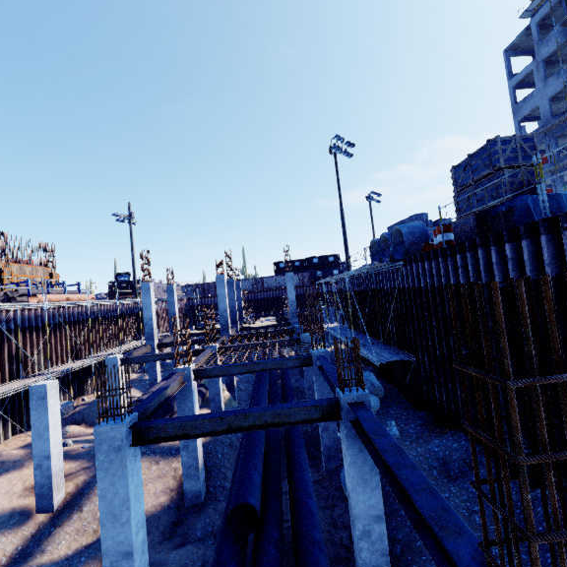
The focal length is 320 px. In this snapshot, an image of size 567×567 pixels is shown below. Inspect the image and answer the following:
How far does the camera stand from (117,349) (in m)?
25.8

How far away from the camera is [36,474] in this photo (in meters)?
11.2

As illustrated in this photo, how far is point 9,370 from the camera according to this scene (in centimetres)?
1695

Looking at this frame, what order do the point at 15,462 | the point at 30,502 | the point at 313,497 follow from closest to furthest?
the point at 313,497 → the point at 30,502 → the point at 15,462

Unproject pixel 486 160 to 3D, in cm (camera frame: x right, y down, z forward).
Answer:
(590, -357, 894)

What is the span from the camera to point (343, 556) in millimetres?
7946

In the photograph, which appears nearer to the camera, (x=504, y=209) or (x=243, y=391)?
(x=504, y=209)

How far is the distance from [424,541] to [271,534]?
15.6 feet

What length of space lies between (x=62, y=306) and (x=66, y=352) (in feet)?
10.3

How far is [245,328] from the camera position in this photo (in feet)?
87.7

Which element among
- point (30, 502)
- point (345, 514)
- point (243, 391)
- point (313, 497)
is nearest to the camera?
point (313, 497)

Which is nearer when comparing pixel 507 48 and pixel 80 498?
pixel 80 498

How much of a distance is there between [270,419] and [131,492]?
121 inches

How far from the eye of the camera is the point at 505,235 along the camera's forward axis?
7.36m

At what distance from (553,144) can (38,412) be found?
4474 cm

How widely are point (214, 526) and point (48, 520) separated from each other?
5.75 meters

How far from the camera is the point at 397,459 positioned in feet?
14.2

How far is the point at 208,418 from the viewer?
6622 mm

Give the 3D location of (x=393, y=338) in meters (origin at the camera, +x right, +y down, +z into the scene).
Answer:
(5.46, 2.68, 15.65)

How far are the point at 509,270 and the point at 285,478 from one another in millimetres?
11336

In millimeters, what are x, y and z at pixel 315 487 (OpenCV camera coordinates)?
(1127, 7076, 11181)

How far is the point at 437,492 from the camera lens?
3.56 metres
